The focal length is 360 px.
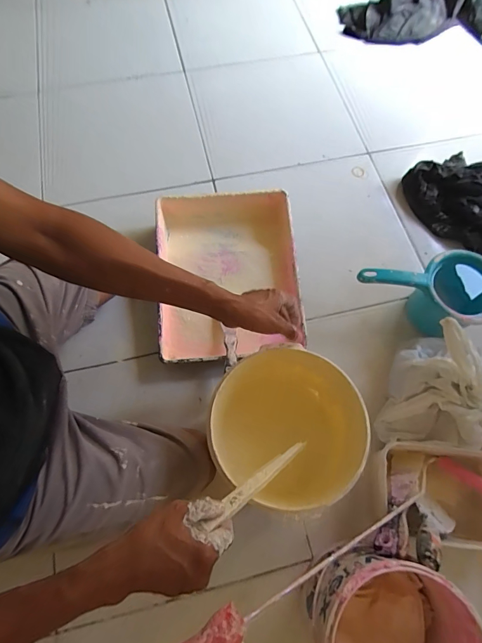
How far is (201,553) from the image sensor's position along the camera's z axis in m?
0.33

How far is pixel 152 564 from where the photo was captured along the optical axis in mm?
315

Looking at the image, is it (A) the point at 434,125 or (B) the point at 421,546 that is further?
(A) the point at 434,125

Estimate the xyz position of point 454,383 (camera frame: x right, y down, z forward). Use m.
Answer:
(0.324, 0.094, 0.548)

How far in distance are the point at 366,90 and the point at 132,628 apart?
63.60 inches

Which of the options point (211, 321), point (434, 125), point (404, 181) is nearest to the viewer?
point (211, 321)

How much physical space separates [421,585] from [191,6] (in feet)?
4.94

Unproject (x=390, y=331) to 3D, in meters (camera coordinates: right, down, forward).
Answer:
(0.311, 0.022, 0.751)

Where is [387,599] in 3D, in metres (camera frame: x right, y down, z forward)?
(0.202, 0.384, 0.498)

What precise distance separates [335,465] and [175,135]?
3.106 ft

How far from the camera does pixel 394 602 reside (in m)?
0.49

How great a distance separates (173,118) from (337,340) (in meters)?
0.77

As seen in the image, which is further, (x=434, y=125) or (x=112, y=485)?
(x=434, y=125)

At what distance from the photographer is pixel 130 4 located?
1.07 metres

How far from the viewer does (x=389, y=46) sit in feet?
3.70

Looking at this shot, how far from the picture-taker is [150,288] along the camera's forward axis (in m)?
0.42

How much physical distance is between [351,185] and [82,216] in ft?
2.35

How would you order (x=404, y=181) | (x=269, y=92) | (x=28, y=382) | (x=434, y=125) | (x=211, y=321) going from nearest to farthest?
(x=28, y=382)
(x=211, y=321)
(x=404, y=181)
(x=269, y=92)
(x=434, y=125)

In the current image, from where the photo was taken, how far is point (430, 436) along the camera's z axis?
1.959 ft

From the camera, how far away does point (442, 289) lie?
0.69 m

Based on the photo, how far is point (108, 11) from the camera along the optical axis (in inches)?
43.85

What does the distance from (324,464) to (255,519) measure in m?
0.17

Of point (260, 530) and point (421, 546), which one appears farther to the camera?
point (260, 530)
